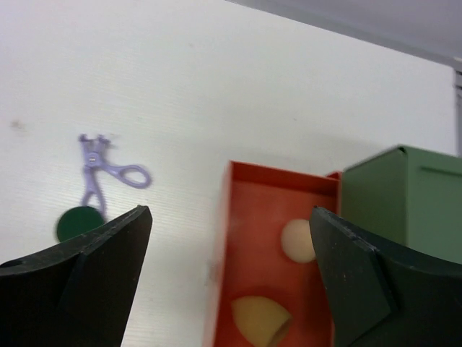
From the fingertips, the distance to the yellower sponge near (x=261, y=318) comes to 5.7 inches.
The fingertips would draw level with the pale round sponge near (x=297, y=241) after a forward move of 1.9 inches.
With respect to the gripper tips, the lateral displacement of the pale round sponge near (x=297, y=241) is 2.6 inches to the right.
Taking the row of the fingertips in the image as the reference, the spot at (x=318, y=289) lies below it.
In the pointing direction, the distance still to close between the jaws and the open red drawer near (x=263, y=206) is 3.5 inches.
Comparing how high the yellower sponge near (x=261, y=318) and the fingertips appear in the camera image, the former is lower.
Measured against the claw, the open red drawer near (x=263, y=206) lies right.
